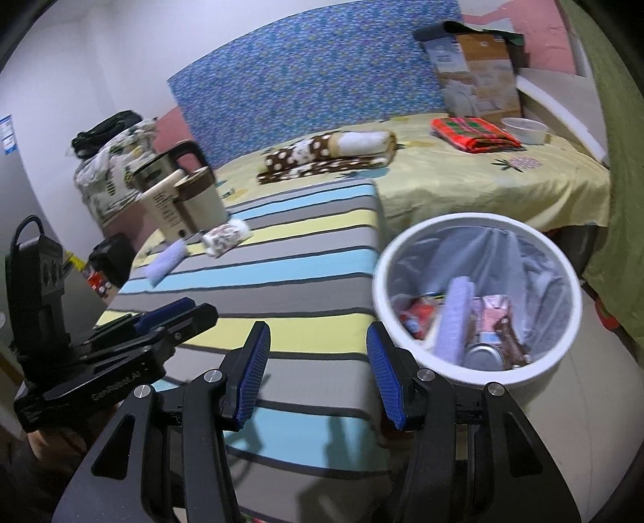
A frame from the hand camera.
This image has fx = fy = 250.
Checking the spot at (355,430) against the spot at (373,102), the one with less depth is the spot at (355,430).
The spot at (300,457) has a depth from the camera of 14.7cm.
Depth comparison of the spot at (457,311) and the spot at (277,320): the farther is the spot at (277,320).
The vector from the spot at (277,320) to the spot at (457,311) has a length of 19.4cm.
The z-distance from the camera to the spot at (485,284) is 30.5cm.
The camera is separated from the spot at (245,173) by 115.9cm.
